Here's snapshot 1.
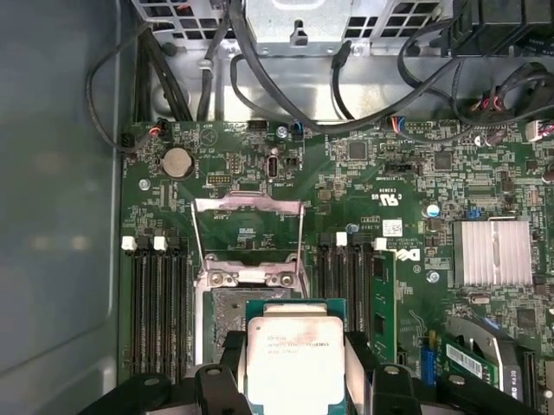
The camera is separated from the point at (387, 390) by 3.9in.
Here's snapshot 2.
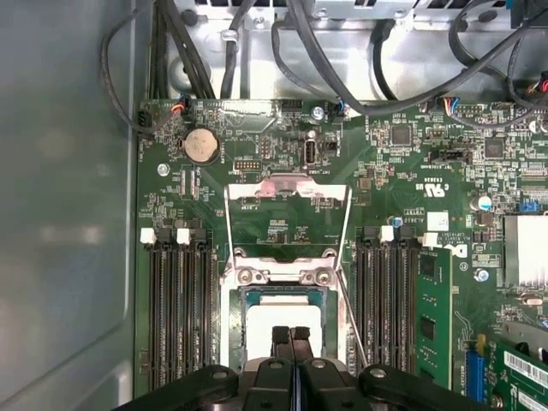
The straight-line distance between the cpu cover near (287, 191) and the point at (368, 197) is 2.0in.
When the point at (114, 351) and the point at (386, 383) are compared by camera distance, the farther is the point at (114, 351).
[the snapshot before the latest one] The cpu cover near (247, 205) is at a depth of 9.2in.
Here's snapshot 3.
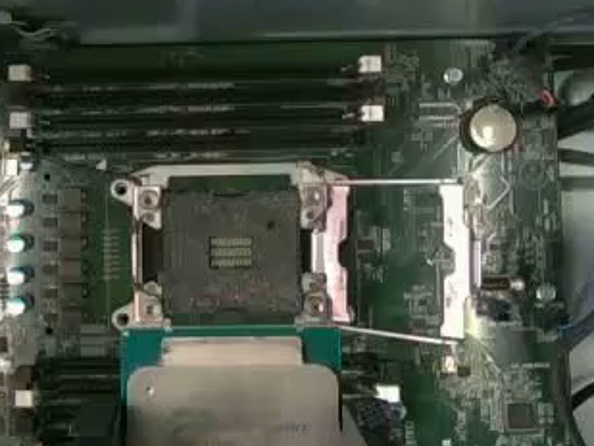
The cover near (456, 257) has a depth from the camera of 11.7in.
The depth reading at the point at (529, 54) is 13.6in.
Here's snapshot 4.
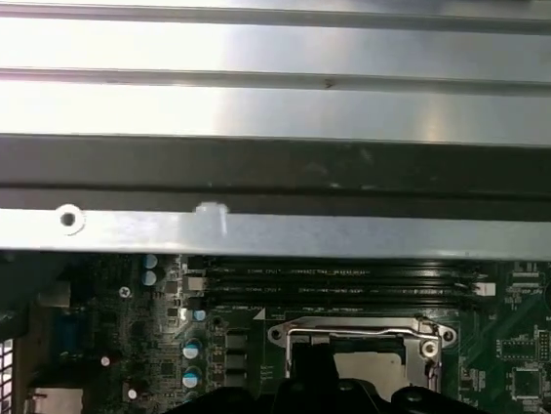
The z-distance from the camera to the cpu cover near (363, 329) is 8.1in.
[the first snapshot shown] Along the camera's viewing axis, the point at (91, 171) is 8.0in out.
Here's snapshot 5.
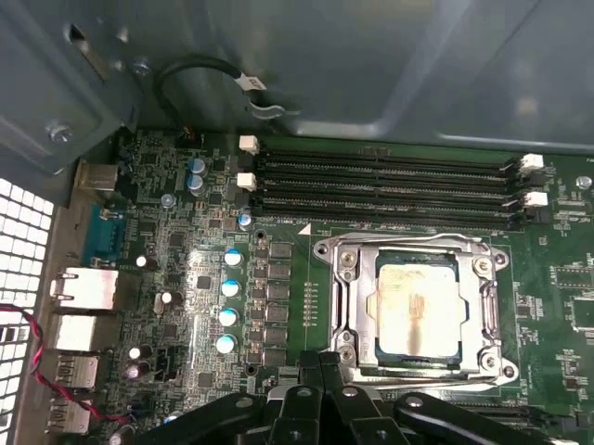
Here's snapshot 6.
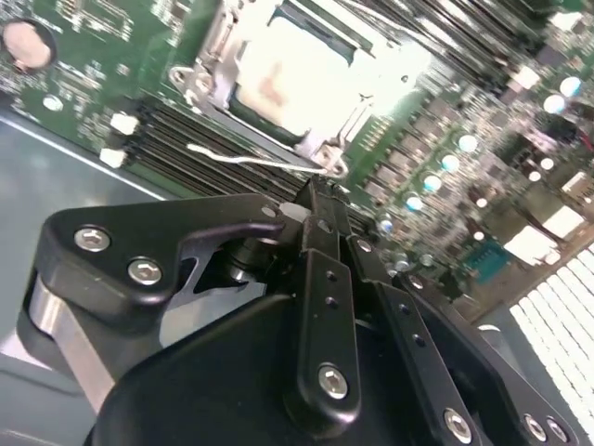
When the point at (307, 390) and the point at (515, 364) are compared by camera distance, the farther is the point at (515, 364).
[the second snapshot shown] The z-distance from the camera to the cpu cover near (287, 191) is 8.0in.
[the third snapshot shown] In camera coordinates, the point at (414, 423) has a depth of 13.6in.
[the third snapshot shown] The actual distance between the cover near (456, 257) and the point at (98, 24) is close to 6.6in.
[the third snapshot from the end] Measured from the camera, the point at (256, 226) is 2.5in away.
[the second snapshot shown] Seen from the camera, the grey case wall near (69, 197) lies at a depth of 5.7in.
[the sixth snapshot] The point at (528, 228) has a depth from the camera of 7.3in.
